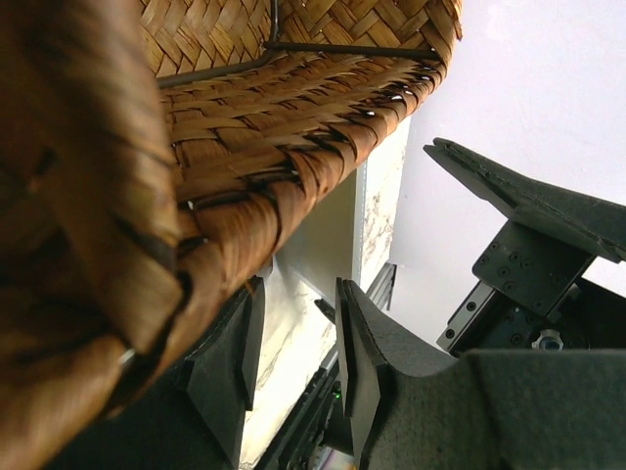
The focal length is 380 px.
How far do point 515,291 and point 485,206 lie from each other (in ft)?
1.316

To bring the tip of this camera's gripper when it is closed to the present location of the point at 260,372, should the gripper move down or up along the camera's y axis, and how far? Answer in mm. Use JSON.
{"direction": "down", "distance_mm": 65}

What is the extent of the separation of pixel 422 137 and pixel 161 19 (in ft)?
1.664

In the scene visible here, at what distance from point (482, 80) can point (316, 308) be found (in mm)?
404

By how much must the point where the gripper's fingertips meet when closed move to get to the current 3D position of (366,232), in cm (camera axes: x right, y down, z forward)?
(6.3, -2.7, 28.4)

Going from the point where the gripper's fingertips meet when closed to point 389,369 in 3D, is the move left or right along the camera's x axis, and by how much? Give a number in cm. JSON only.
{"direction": "right", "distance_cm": 1.9}

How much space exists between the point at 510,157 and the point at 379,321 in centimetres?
52.6

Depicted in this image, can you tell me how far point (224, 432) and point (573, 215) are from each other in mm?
162

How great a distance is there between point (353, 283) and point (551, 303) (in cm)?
11.8

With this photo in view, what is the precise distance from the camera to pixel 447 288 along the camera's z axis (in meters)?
0.637

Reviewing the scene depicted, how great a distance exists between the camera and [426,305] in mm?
663

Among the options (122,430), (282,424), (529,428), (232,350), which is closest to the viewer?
(529,428)

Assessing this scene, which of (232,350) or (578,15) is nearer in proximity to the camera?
(232,350)

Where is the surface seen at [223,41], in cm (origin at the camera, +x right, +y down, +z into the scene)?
(-3.4, -7.3, 14.0)

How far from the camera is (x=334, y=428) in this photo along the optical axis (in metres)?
0.389

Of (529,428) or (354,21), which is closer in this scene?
(529,428)

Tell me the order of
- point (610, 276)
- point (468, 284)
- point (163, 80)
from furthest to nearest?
point (468, 284) > point (610, 276) > point (163, 80)

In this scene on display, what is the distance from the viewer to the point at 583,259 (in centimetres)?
18.7

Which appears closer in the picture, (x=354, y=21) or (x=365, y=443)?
(x=365, y=443)

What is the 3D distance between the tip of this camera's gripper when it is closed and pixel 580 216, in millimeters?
125

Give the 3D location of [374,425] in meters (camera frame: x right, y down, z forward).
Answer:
(0.010, 0.032, 0.065)

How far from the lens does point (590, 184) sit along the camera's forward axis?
50.9 centimetres

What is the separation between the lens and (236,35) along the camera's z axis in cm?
14.6

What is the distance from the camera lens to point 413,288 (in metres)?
0.663

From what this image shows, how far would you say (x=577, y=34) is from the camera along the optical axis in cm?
46.4

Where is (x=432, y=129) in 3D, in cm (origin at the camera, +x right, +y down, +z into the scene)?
(17.1, -16.2, 56.2)

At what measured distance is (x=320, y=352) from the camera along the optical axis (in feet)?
1.201
